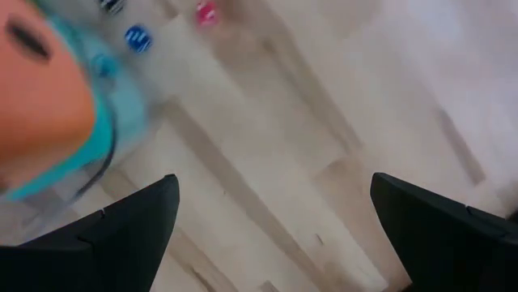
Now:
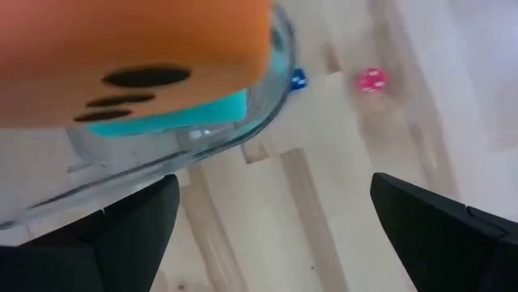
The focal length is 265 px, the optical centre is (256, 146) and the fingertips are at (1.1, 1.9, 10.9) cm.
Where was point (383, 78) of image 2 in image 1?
[213, 6]
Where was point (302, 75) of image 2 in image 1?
[139, 29]
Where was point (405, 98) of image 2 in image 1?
[244, 18]
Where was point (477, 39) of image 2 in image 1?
out of view
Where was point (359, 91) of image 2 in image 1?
[200, 26]
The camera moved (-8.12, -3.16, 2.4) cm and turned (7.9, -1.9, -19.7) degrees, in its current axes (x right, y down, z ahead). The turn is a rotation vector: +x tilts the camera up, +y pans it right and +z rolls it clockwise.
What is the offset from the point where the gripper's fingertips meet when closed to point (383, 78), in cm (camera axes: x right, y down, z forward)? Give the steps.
Same point in image 1: (213, 6)
Lens distortion: small
Corrected for the turn = (213, 6) rotated by (-7.9, 1.9, 19.7) degrees = (265, 45)
Shift in x = 265 - 383 = -118 px
Pixels from centre = 265 - 256 = 9 px
Depth = (focal length * move right - pixels from centre * move ahead) / shift = (265 * (-8.12) - 9 * 2.4) / (-118) = (-2151.8 - 21.6) / (-118) = -2173.4 / (-118) = 18.4 cm
Right of the camera = (x - centre x) * depth / focal length = (383 - 256) * 18.4 / 265 = 8.8 cm
Down from the camera = (y - centre y) * depth / focal length = (78 - 146) * 18.4 / 265 = -4.7 cm
From the fingertips = (right, down, depth) - fingertips = (8.8, -4.7, 18.4) - (1.1, 1.9, 10.9) = (7.7, -6.6, 7.5) cm
Would closing now pinch that exact spot? no
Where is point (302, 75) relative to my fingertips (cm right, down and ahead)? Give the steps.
Same point in image 1: (139, 29)
Lens distortion: small
Corrected for the turn = (139, 29) rotated by (-7.9, 1.9, 19.7) degrees = (192, 43)
Shift in x = 192 - 302 = -110 px
Pixels from centre = 192 - 256 = -64 px
Depth = (focal length * move right - pixels from centre * move ahead) / shift = (265 * (-8.12) - (-64) * 2.4) / (-110) = (-2151.8 - (-153.6)) / (-110) = -1998.2 / (-110) = 18.2 cm
Right of the camera = (x - centre x) * depth / focal length = (302 - 256) * 18.2 / 265 = 3.2 cm
Down from the camera = (y - centre y) * depth / focal length = (75 - 146) * 18.2 / 265 = -4.9 cm
From the fingertips = (right, down, depth) - fingertips = (3.2, -4.9, 18.2) - (1.1, 1.9, 10.9) = (2.1, -6.8, 7.3) cm
Would closing now pinch that exact spot? no
